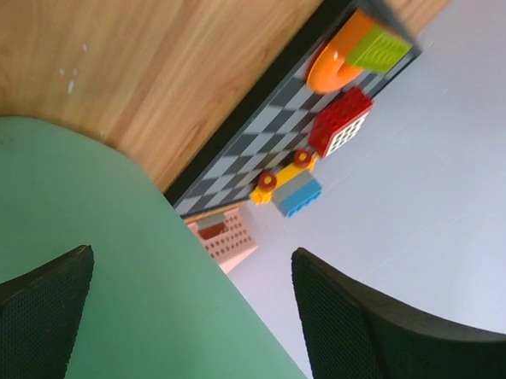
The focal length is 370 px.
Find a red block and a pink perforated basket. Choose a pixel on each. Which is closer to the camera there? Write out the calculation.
Red block: pixel (350, 106), depth ≈ 44.7 cm
Pink perforated basket: pixel (230, 247), depth ≈ 64.2 cm
Compare the depths: 44.7 < 64.2
Closer: red block
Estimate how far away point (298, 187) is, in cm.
53.5
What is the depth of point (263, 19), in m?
0.262
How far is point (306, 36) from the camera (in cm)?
30.1
